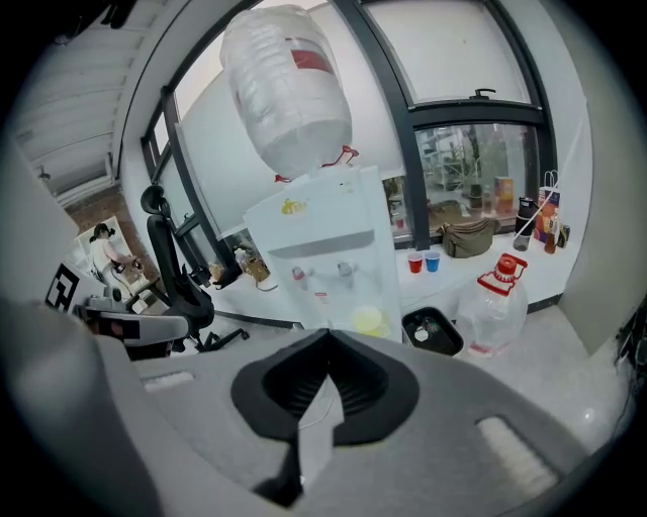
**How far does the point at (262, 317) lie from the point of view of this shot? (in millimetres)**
~1099 mm.

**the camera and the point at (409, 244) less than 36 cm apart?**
No.

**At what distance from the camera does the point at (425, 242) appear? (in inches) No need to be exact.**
~29 in.

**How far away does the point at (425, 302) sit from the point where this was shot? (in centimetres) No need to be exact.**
~62 cm.

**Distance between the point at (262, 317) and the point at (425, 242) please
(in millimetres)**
~1228 mm.

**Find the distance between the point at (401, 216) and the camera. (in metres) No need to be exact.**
~0.82 m.

